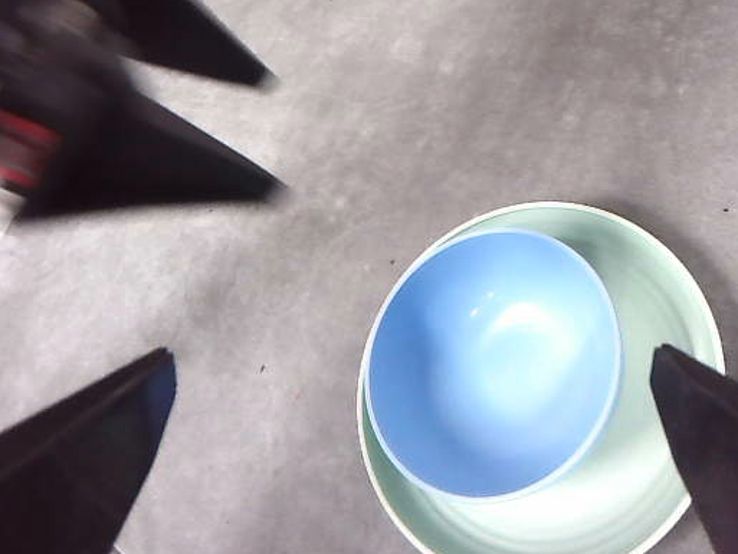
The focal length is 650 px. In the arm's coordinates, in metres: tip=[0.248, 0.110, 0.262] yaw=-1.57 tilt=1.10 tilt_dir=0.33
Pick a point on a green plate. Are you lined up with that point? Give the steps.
Green plate: at (623, 497)
Going straight down, the gripper lands at: (696, 552)
Offset right in the picture ~ -0.027 m
Offset up in the picture ~ 0.025 m
Picture right, in the arm's axes = (cos(yaw), sin(yaw)) = (cos(-1.57), sin(-1.57)) = (0.001, -1.000)
Picture up, in the arm's axes = (-sin(yaw), cos(yaw)) = (1.000, 0.001)
Move = offset right * picture right + offset up * picture up = -0.027 * (0.001, -1.000) + 0.025 * (1.000, 0.001) = (0.025, 0.027) m
New position = tip + move = (0.248, 0.110) + (0.025, 0.027) = (0.273, 0.137) m
Length of the move = sqrt(0.025**2 + 0.027**2) = 0.037 m
Lined up (within 0.02 m)? 0.037 >= 0.02, so no
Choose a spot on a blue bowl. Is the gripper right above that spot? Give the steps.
Blue bowl: at (492, 384)
Going straight down, the gripper lands at: (696, 552)
Offset right in the picture ~ -0.087 m
Offset up in the picture ~ 0.090 m
Picture right, in the arm's axes = (cos(yaw), sin(yaw)) = (cos(-1.57), sin(-1.57)) = (0.001, -1.000)
Picture up, in the arm's axes = (-sin(yaw), cos(yaw)) = (1.000, 0.001)
Move = offset right * picture right + offset up * picture up = -0.087 * (0.001, -1.000) + 0.090 * (1.000, 0.001) = (0.090, 0.087) m
New position = tip + move = (0.248, 0.110) + (0.090, 0.087) = (0.338, 0.197) m
Length of the move = sqrt(0.090**2 + 0.087**2) = 0.125 m
Lined up (within 0.02 m)? 0.125 >= 0.02, so no
